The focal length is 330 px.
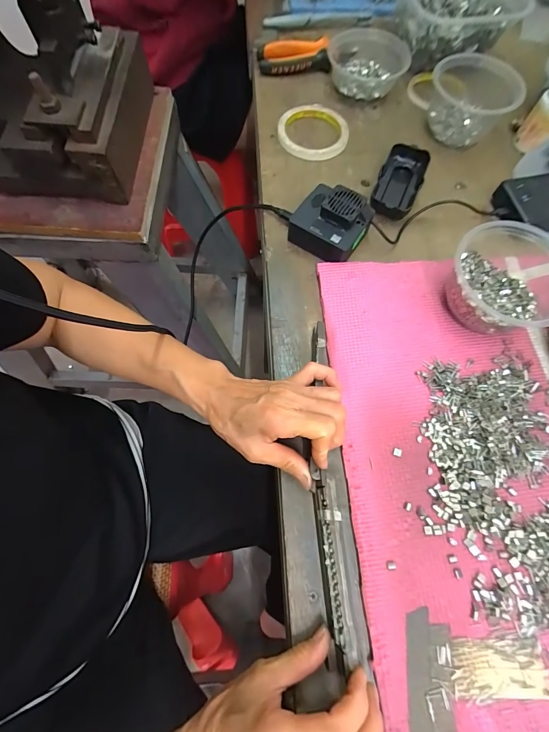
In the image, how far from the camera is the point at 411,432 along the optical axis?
320 mm

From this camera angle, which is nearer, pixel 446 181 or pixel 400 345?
pixel 400 345

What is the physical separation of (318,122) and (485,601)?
1.915ft

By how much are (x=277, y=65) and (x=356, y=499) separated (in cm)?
59.2

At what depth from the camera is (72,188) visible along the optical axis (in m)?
0.438

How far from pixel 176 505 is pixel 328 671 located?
0.252m

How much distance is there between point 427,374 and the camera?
0.338m

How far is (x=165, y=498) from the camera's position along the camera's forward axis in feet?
1.416

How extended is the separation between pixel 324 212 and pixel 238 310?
2.018ft

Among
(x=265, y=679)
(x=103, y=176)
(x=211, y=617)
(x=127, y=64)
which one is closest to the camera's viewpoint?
(x=265, y=679)

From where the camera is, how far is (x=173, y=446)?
0.444 m

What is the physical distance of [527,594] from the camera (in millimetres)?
274

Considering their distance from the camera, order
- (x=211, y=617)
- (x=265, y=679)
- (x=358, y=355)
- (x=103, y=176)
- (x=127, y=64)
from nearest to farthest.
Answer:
(x=265, y=679), (x=358, y=355), (x=103, y=176), (x=127, y=64), (x=211, y=617)

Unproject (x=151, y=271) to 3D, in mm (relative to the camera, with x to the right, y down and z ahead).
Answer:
(-194, -149, 527)

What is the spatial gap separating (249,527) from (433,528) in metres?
0.257

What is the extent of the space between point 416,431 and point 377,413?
0.131 feet

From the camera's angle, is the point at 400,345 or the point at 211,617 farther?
the point at 211,617

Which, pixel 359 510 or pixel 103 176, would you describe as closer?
pixel 359 510

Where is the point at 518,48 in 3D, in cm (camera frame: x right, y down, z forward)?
(40.7, -52.9, 55.5)

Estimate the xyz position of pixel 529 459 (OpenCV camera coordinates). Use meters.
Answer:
(0.238, 0.087, 0.310)

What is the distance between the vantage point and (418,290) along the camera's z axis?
0.372m

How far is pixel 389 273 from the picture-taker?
37.9 cm

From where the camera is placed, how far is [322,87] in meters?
0.495
